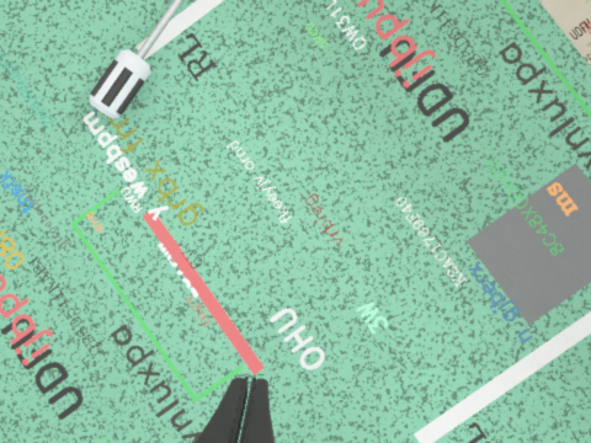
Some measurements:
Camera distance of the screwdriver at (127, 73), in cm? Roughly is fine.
approx. 30 cm

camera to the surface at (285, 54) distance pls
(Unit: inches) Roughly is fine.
approx. 13 in

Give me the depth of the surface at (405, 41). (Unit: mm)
approx. 318 mm

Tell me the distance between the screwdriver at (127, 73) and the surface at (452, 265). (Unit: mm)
approx. 231 mm

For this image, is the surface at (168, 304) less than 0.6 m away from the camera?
yes

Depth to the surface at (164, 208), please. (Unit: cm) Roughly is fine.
approx. 32 cm

